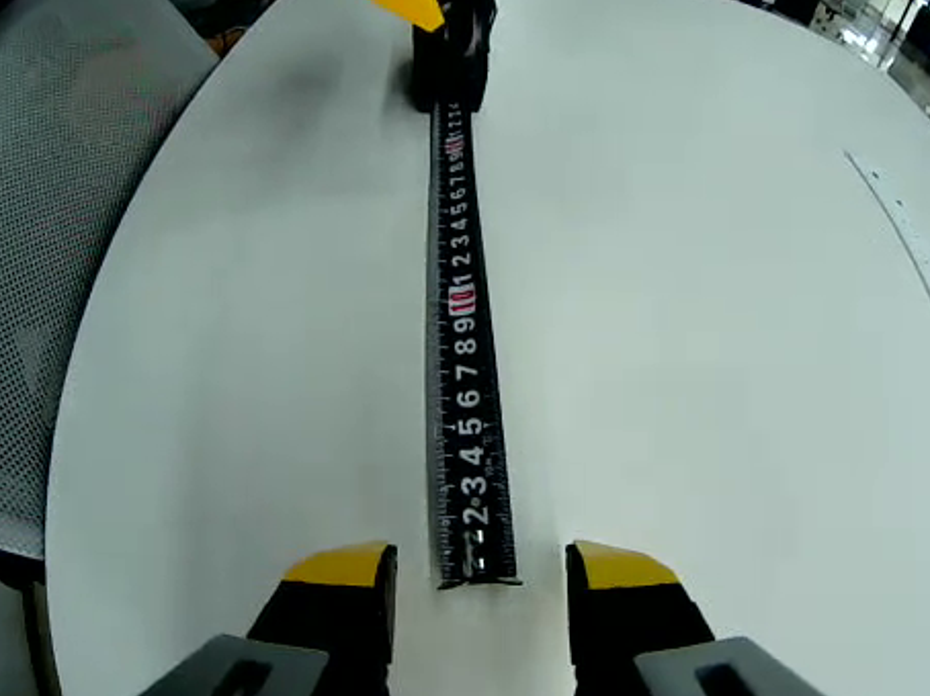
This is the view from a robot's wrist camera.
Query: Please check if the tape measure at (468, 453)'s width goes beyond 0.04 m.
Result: Nope.
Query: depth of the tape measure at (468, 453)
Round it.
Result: 13 cm.
